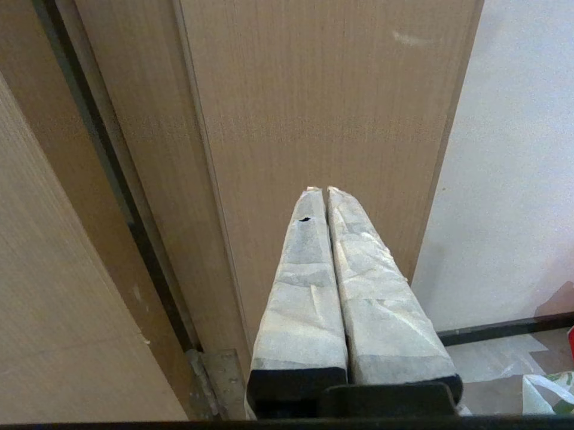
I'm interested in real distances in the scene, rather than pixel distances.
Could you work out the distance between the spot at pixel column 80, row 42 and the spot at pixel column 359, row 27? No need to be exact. 20 centimeters
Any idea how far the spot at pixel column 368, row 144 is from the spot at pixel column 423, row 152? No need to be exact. 5 centimeters
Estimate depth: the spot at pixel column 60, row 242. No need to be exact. 29 centimeters
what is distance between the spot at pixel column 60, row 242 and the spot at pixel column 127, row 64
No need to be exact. 14 centimeters
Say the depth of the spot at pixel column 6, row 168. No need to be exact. 25 centimeters
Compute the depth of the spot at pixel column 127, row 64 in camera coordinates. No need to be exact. 29 centimeters
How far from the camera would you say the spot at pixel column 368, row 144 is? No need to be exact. 32 centimeters
